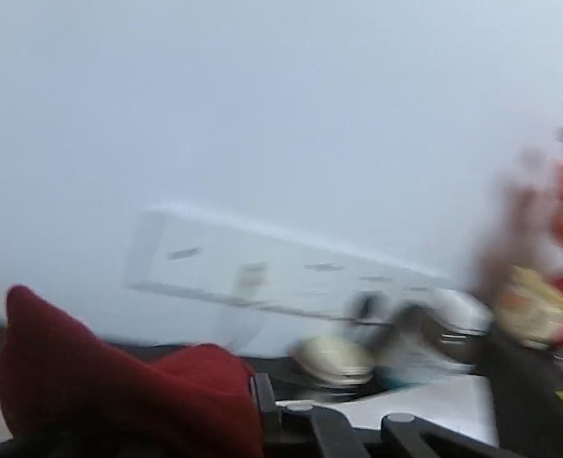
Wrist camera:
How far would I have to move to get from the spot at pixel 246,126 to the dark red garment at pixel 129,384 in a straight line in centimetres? Around 40.1 cm
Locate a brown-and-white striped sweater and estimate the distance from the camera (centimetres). Not in frame
